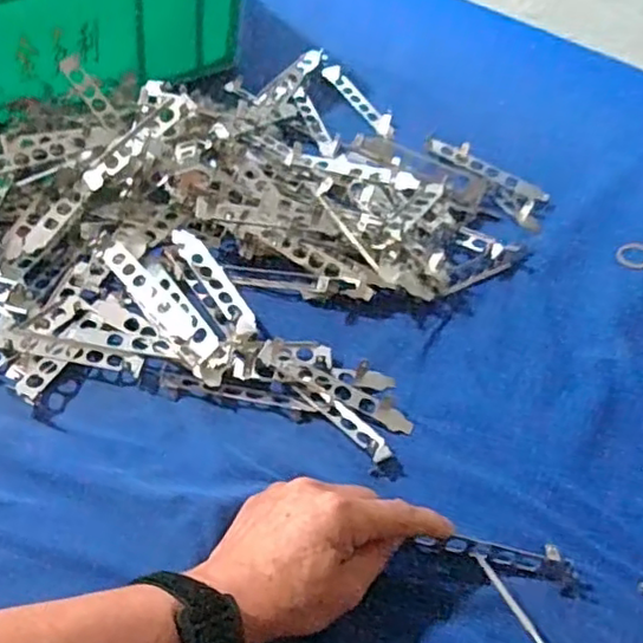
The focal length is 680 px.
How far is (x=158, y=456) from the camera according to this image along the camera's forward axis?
1.448ft

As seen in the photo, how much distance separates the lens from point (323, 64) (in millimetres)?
803

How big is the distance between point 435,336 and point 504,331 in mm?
55

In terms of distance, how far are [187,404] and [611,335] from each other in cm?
34.1

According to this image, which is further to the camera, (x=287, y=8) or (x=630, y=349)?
(x=287, y=8)

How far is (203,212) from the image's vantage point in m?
0.556

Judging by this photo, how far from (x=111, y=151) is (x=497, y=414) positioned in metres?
0.381

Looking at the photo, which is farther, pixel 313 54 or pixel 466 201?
pixel 313 54

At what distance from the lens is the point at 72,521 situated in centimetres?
40.0

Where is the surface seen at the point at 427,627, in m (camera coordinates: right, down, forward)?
(0.061, 0.179, 0.391)

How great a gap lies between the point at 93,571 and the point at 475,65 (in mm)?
728

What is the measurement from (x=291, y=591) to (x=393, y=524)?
7.3cm

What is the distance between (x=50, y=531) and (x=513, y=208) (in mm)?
500

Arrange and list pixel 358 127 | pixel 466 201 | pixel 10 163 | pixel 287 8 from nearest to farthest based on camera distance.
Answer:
pixel 10 163, pixel 466 201, pixel 358 127, pixel 287 8

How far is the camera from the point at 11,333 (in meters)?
0.482

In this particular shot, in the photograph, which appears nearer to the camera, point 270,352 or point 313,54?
point 270,352

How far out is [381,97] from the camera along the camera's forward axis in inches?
30.99

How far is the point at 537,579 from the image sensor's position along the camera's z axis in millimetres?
421

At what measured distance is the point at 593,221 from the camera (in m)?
0.692

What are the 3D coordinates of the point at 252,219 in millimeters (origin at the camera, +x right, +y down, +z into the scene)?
(-59, -79, 568)

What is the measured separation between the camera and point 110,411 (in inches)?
18.13

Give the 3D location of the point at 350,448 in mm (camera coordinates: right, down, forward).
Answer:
(18, 87, 461)

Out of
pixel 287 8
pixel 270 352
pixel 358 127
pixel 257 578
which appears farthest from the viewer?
pixel 287 8
